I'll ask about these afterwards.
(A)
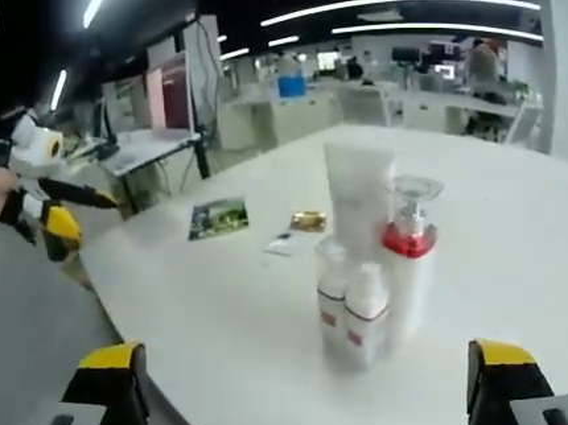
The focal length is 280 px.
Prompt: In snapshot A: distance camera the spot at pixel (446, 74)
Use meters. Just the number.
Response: 3.88

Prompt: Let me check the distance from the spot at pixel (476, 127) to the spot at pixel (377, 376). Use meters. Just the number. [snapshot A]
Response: 3.34

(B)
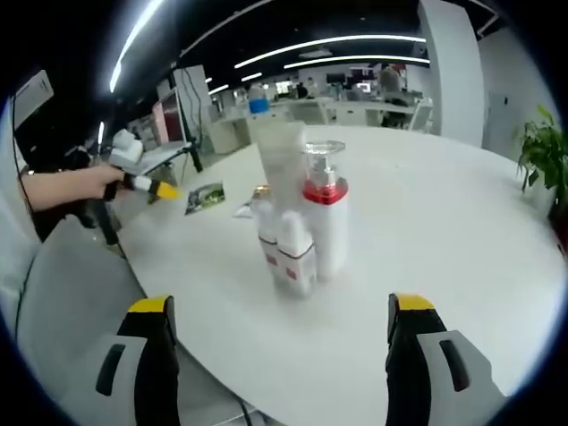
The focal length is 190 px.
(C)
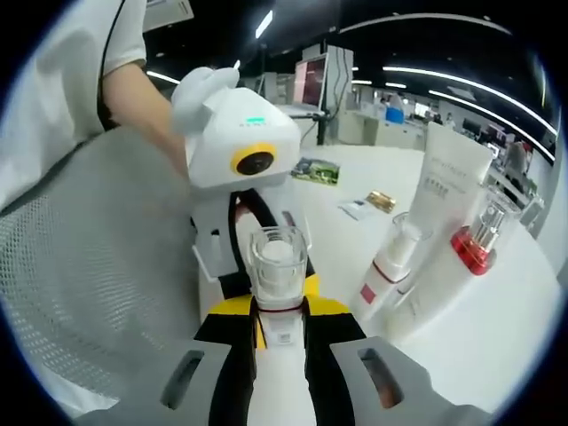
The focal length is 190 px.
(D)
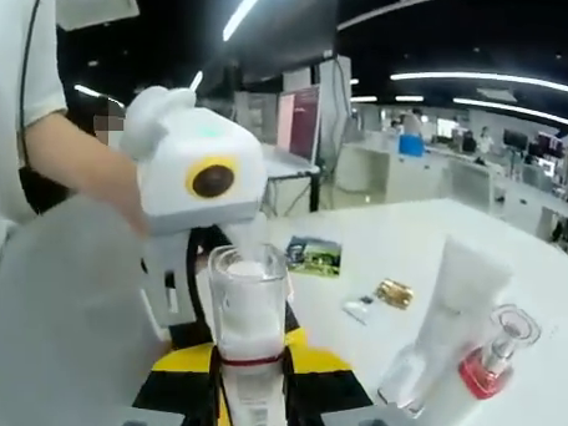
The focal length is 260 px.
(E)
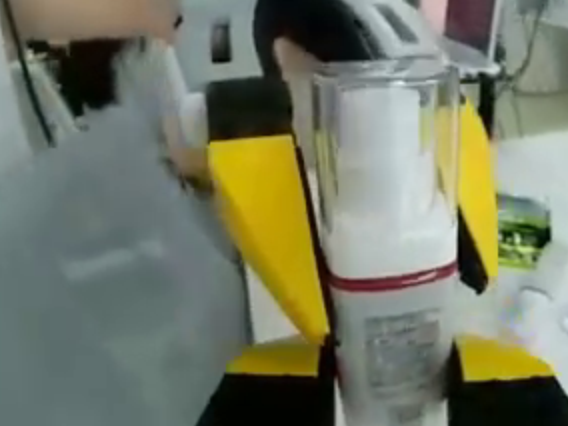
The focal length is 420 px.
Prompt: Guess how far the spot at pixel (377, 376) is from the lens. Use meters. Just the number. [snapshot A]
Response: 0.22

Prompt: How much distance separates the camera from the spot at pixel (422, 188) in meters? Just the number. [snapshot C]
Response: 0.12

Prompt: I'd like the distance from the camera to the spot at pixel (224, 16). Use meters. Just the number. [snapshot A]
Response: 4.17

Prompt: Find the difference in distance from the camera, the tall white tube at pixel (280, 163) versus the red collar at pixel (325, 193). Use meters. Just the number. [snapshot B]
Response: 0.03

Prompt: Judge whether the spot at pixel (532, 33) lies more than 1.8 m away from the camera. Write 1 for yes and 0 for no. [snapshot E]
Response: 1

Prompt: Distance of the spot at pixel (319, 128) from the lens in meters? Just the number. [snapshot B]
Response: 1.04

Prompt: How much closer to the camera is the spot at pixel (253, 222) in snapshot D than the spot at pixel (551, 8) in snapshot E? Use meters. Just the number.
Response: 2.50

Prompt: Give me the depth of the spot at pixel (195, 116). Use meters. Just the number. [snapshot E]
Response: 0.11

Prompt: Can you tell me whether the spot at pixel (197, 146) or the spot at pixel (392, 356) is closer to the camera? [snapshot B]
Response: spot at pixel (392, 356)

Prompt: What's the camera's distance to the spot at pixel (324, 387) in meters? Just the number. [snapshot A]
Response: 0.22

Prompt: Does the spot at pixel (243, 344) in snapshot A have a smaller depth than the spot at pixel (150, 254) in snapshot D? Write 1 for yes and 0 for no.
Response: 0

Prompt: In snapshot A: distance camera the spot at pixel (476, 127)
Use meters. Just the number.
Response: 2.55

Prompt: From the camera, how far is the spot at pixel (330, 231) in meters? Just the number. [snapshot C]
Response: 0.29

